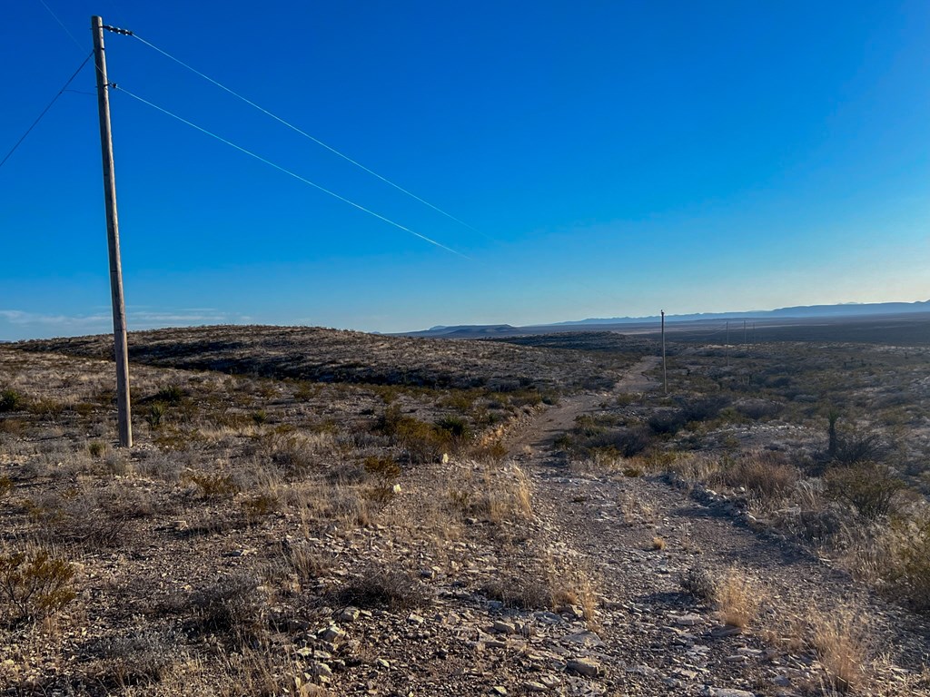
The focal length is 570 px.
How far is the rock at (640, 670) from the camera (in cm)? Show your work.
Opposite edges: (625, 667), (659, 672)
Actual span ≈ 26.7 cm
Apparent span = √((659 − 625)² + (672 − 667)²) = 34 px
Distance from the camera = focal length × actual span ÷ apparent span = 570 × 26.7 ÷ 34 = 447.6 cm
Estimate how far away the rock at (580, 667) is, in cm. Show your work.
Opposite edges: (565, 664), (600, 670)
Actual span ≈ 27.1 cm
Apparent span = √((600 − 565)² + (670 − 664)²) = 36 px
Distance from the camera = focal length × actual span ÷ apparent span = 570 × 27.1 ÷ 36 = 429.1 cm
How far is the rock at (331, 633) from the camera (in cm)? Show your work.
Opposite edges: (317, 634), (346, 634)
Actual span ≈ 24.1 cm
Apparent span = 346 − 317 = 29 px
Distance from the camera = focal length × actual span ÷ apparent span = 570 × 24.1 ÷ 29 = 473.7 cm
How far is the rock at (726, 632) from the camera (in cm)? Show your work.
Opposite edges: (710, 634), (741, 628)
Actual span ≈ 28.9 cm
Apparent span = √((741 − 710)² + (634 − 628)²) = 32 px
Distance from the camera = focal length × actual span ÷ apparent span = 570 × 28.9 ÷ 32 = 514.8 cm
